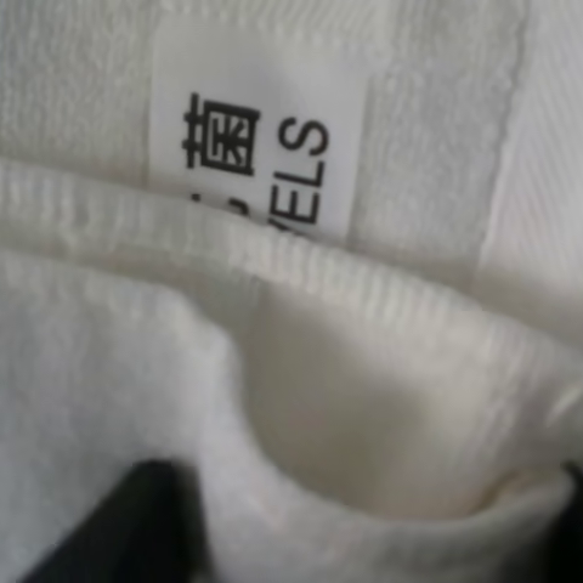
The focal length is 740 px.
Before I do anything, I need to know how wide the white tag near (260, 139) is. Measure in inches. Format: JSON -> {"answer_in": 1.2}
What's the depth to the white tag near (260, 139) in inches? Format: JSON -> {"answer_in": 4.1}
